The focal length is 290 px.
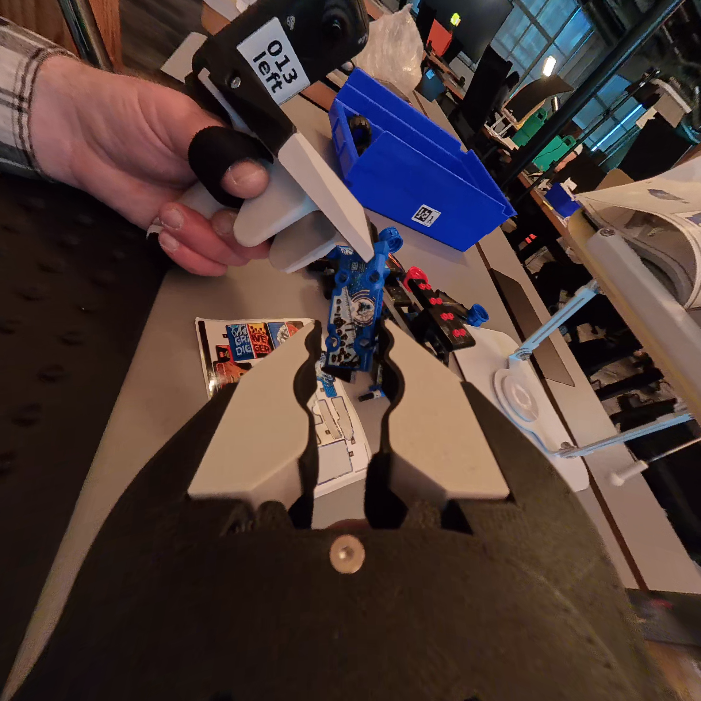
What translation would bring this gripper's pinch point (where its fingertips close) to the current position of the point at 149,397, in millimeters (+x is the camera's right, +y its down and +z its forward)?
(-122, 43, 25)

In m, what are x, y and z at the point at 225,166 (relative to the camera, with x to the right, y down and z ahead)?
(-0.060, -0.089, 0.143)

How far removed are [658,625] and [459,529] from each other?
0.255 meters

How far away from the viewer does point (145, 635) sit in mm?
41

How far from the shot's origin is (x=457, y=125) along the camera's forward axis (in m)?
2.372

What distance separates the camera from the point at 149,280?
204 mm

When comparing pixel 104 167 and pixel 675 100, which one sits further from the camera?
pixel 675 100

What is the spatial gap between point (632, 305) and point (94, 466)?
0.402 meters

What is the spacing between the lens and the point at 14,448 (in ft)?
0.411

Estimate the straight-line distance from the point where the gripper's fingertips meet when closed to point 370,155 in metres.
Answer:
0.331

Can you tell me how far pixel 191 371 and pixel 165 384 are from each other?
1.7 centimetres

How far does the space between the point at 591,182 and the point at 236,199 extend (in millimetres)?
2818

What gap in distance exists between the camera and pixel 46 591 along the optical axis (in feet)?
0.401

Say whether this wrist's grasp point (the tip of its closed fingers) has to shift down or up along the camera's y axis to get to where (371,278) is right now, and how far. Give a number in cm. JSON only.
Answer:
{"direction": "up", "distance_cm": 1.9}

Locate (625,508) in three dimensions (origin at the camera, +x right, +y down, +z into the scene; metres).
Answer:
(0.356, 0.204, 0.381)

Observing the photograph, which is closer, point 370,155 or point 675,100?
point 370,155

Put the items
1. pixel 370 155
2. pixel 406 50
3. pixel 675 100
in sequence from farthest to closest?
pixel 675 100 > pixel 406 50 > pixel 370 155

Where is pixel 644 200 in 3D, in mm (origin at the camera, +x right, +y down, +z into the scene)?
(278, -142, 278)

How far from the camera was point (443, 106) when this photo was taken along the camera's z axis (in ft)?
16.247

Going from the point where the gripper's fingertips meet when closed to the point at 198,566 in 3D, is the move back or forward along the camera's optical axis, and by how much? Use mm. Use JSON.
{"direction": "back", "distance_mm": 105}

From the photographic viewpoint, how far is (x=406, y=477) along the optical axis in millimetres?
70

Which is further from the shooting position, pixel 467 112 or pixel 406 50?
pixel 467 112

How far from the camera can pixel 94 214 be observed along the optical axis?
199 mm

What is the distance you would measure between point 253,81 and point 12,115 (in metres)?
0.143

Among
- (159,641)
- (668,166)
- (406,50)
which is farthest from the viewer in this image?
(668,166)

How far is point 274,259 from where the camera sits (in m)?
0.187
